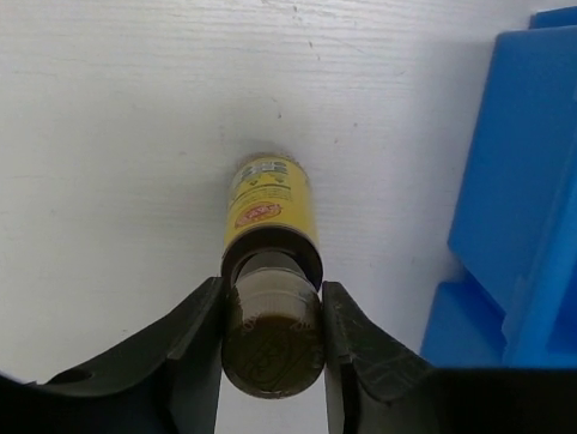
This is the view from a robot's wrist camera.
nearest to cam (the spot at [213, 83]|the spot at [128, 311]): spot at [213, 83]
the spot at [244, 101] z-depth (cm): 26
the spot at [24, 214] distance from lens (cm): 27
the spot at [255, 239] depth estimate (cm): 16
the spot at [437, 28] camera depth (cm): 25
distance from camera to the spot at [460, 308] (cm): 27
